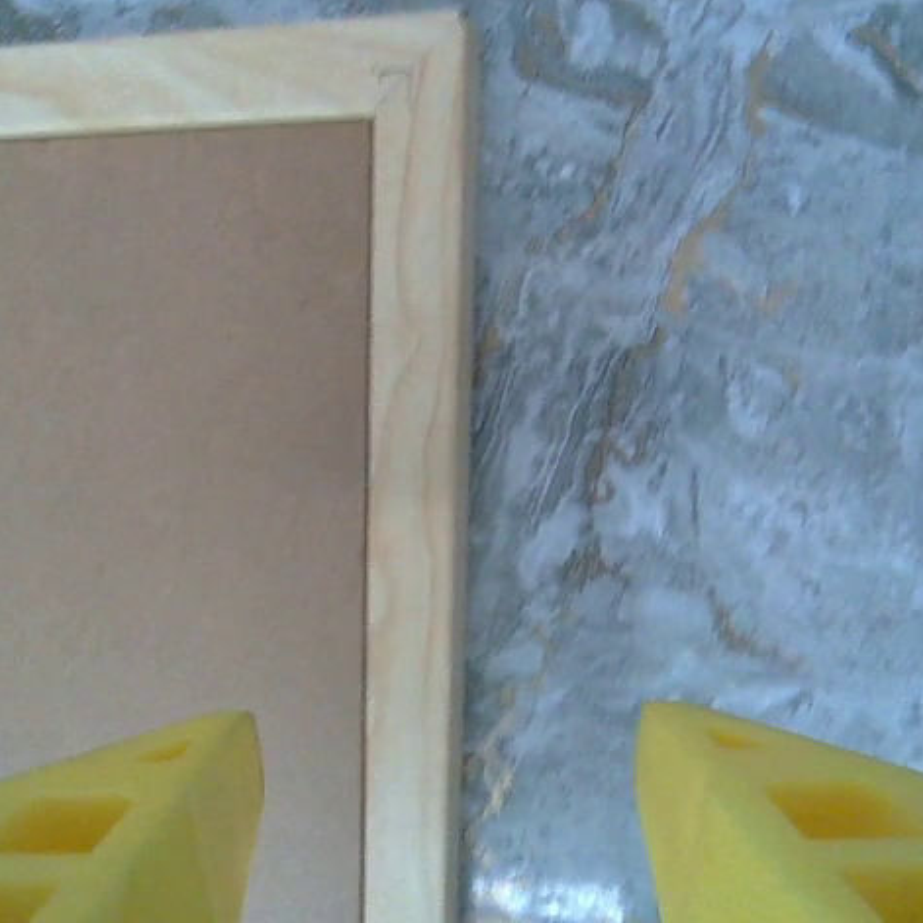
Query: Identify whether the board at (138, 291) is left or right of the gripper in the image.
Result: Left, judging by the image.
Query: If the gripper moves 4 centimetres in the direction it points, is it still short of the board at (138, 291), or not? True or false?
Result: true
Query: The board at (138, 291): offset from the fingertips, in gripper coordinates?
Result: The gripper should go 5.9 centimetres left, 3.7 centimetres up and 7.8 centimetres forward.
